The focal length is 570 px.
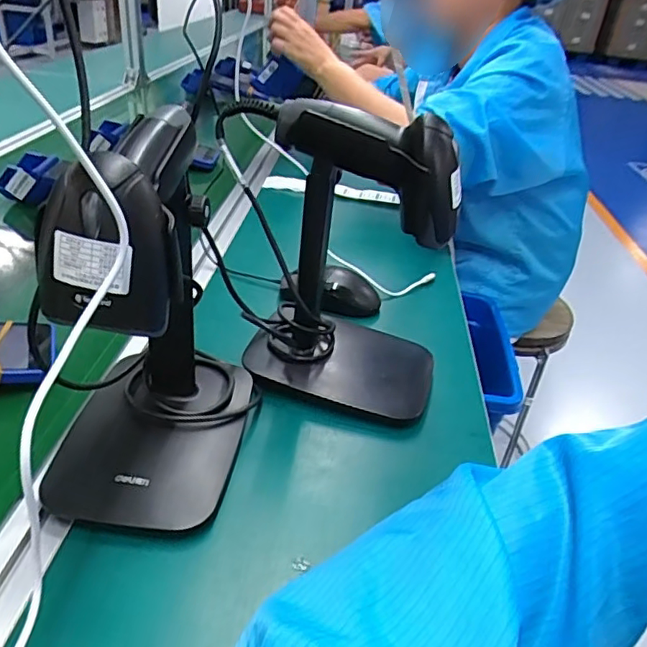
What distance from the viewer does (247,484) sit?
0.41m

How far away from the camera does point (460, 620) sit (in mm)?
274

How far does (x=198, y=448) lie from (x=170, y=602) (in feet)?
0.36

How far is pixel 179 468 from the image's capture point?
0.40 m

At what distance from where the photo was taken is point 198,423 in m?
0.43

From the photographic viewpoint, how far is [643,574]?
291 millimetres

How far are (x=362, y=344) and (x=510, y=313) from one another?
2.095 ft

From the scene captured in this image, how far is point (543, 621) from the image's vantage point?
0.988 feet

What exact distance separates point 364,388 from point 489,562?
206mm

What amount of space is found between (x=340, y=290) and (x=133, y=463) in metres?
0.30

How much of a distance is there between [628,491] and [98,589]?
0.31 meters

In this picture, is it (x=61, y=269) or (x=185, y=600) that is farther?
(x=185, y=600)

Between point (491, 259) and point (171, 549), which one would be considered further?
point (491, 259)

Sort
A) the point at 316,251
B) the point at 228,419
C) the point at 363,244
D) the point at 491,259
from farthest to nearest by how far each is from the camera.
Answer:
1. the point at 491,259
2. the point at 363,244
3. the point at 316,251
4. the point at 228,419

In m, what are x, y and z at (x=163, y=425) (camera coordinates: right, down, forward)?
(-0.119, 0.076, 0.425)

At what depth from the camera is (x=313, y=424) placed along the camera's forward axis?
1.565 feet

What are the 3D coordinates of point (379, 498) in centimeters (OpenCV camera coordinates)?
(4.1, 13.0, 42.2)

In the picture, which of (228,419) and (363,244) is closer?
(228,419)

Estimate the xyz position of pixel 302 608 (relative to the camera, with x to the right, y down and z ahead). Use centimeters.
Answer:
(-1.1, 14.3, 28.5)

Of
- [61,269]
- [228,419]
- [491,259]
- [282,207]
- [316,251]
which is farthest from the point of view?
[491,259]

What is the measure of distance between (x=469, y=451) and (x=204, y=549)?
0.23m

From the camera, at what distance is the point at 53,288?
11.28 inches

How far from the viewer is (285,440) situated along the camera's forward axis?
457 mm
